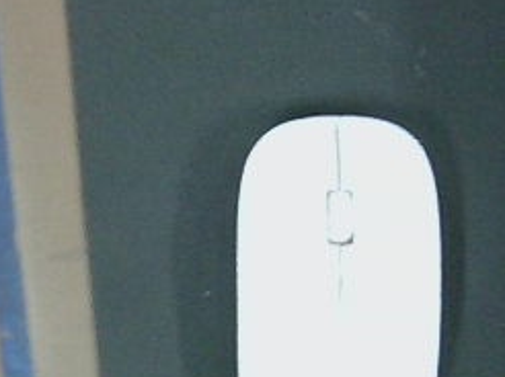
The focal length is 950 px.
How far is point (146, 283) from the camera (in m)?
0.292
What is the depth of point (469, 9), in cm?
27.3
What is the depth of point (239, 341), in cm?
29.7
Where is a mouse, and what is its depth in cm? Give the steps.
Position in the image: (337, 216)
Edge pixels: (237, 297), (440, 297)
Size in the image = 440 - 237 = 203 px
Physical size ~ 5.8 cm
Depth = focal length * physical size / size in the image = 950 * 5.8 / 203 = 27.1 cm
